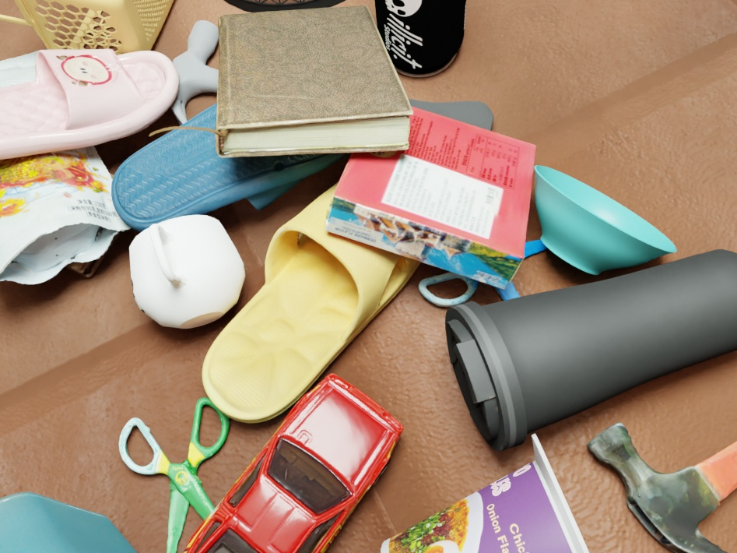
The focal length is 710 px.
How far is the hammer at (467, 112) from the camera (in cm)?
66.1
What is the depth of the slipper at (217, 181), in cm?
61.1
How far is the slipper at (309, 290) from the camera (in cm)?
56.8
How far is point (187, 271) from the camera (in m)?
0.522
